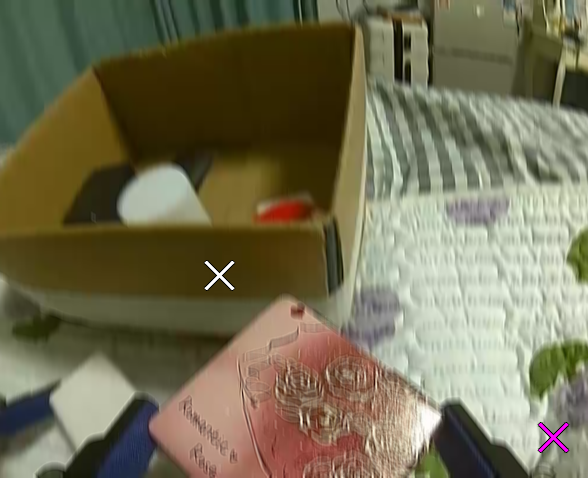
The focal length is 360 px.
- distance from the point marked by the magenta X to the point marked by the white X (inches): 6.7
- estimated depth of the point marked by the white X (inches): 5.2
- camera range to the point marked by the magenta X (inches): 4.8
